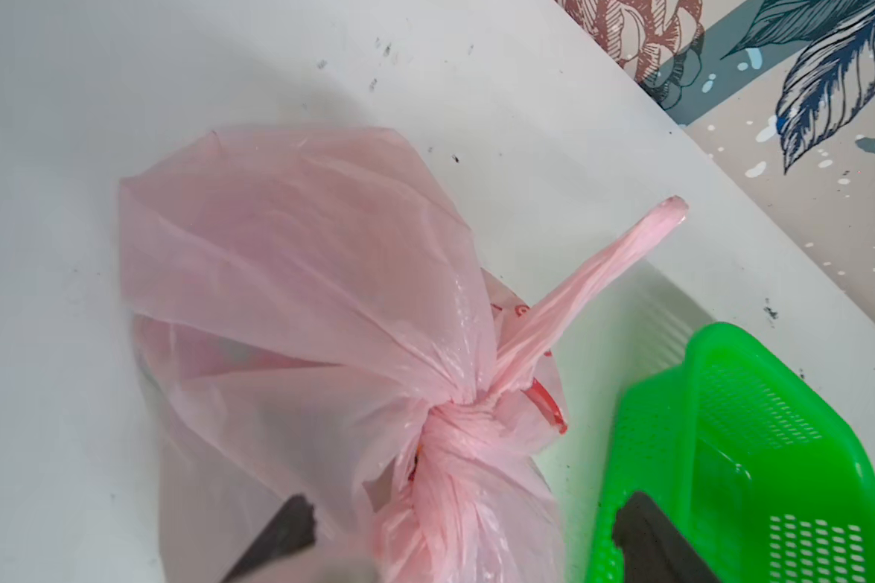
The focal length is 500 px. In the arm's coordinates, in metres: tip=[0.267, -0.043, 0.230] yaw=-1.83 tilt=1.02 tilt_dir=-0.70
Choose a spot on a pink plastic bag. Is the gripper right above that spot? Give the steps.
Pink plastic bag: pixel (345, 361)
Where the gripper would land: (226, 485)
Offset right in the image ≈ 0.005 m
Offset up in the image ≈ 0.040 m
Image right, in the arm's axes = (cos(yaw), sin(yaw)) = (cos(-1.83), sin(-1.83)) = (-0.256, -0.967)
Image up, in the arm's axes = (-sin(yaw), cos(yaw)) = (0.967, -0.256)
Move = offset right · image right + offset up · image up = 0.005 · (-0.256, -0.967) + 0.040 · (0.967, -0.256) = (0.037, -0.015) m
New position = tip + move = (0.267, -0.043) + (0.037, -0.015) = (0.304, -0.058) m
Length of the move = √(0.037² + (-0.015)²) = 0.040 m
Lined up (within 0.02 m)? 0.040 ≥ 0.02, so no
